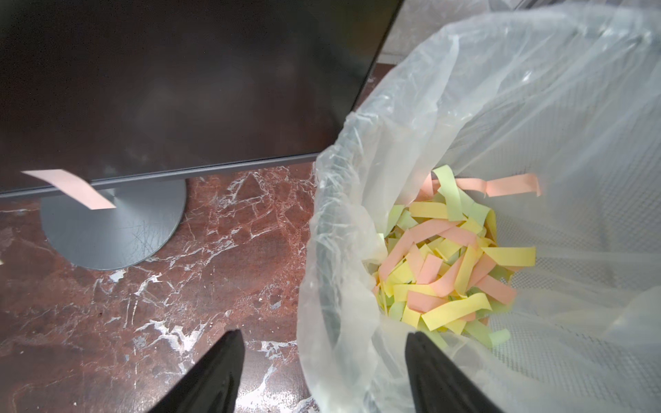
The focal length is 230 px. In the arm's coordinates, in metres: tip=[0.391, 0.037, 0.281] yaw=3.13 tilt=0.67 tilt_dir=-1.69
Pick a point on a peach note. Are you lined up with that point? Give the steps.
Peach note: at (63, 179)
Where the gripper would land if it went straight down: (309, 280)
Offset right in the picture ≈ -0.179 m
Offset up in the picture ≈ 0.081 m
Picture right, in the arm's axes = (cos(yaw), sin(yaw)) = (cos(3.13), sin(3.13)) = (-1.000, 0.012)
Picture up, in the arm's axes = (-sin(yaw), cos(yaw)) = (-0.012, -1.000)
Move = offset right × picture right + offset up × picture up = -0.179 × (-1.000, 0.012) + 0.081 × (-0.012, -1.000) = (0.178, -0.083) m
Target = tip + move = (0.391, 0.037) + (0.178, -0.083) = (0.569, -0.046) m
Distance to move = √(0.178² + (-0.083)²) = 0.196 m
Lined up (within 0.02 m)? 0.196 ≥ 0.02, so no
